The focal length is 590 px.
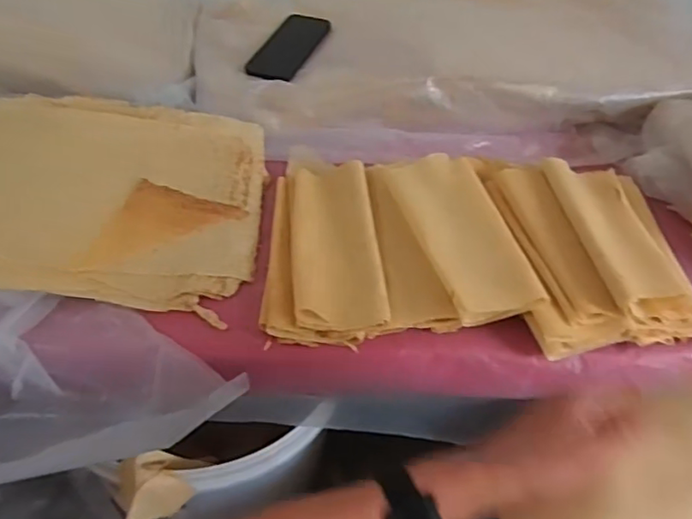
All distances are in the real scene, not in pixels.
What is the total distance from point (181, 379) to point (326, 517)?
0.232 metres

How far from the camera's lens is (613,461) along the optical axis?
418 millimetres

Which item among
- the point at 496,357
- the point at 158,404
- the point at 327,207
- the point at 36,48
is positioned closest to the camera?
the point at 158,404

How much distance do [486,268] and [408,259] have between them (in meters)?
0.092

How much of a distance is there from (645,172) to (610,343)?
1.041 ft

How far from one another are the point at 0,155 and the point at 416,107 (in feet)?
1.804

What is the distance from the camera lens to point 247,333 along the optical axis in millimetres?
659

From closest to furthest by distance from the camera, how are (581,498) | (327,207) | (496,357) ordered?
(581,498), (496,357), (327,207)

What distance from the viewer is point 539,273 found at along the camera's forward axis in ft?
2.231

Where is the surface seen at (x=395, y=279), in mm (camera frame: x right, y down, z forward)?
(58, 24, 694)

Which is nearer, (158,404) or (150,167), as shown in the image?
(158,404)

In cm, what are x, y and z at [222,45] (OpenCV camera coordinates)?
(-19.4, -33.5, 94.2)

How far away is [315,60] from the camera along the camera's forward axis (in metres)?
0.906

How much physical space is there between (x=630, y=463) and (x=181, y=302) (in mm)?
477

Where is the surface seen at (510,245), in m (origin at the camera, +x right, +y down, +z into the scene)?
(0.197, -0.017, 0.707)

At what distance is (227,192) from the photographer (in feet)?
2.588

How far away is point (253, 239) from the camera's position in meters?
0.754

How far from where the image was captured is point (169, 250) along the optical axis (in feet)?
2.345

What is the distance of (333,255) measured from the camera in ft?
2.336

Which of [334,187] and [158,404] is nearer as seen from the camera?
[158,404]

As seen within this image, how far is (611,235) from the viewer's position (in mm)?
690

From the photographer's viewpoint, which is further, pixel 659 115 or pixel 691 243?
pixel 659 115

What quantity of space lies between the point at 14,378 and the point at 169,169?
1.014 ft
